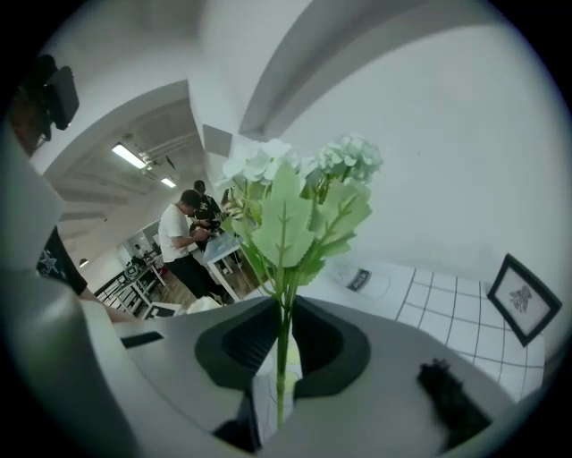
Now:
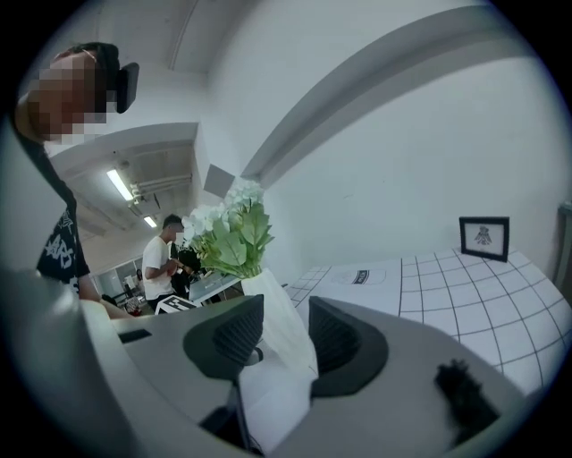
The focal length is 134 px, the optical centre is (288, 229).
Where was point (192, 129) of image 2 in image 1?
[184, 87]
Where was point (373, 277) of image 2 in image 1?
[371, 285]
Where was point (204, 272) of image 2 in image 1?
[220, 231]
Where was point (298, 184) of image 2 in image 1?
[303, 142]
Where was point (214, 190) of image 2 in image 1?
[217, 151]
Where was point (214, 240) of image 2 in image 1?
moved
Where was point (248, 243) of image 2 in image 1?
moved
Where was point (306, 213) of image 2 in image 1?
hidden
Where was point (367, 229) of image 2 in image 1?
[385, 213]
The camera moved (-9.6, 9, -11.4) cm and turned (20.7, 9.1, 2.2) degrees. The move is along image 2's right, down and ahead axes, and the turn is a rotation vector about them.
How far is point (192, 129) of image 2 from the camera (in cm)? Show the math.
Match in image 1: (184, 87)
Lens distortion: too large to triangulate
Depth by eye ≈ 90.8 cm
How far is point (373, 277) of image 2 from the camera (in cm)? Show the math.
Match in image 1: (371, 285)
Lens distortion: too large to triangulate
Depth by eye ≈ 38.8 cm
